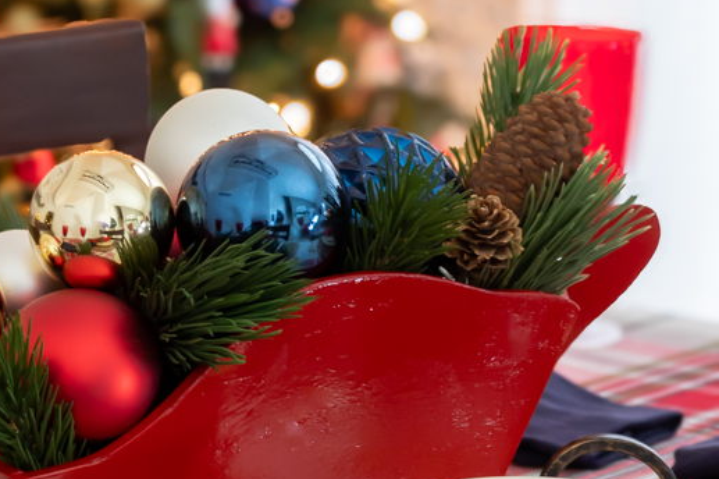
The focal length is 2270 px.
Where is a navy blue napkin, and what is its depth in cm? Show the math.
Location: (590, 421)
Edge pixels: (529, 425), (718, 453)
Size in pixels = √((718 − 529)² + (453 − 425)²) = 191 px
True size ≈ 8.5 cm
Depth = focal length × true size / size in pixels = 2270 × 8.5 / 191 = 101.0 cm
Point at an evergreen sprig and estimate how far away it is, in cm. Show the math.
Location: (210, 297)
Edge pixels: (125, 298), (305, 295)
Size in pixels = √((305 − 125)² + (298 − 295)²) = 180 px
True size ≈ 6.1 cm
Depth = focal length × true size / size in pixels = 2270 × 6.1 / 180 = 76.9 cm
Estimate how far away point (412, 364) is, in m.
0.805
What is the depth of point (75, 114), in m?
1.461
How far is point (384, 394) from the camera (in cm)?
80.3
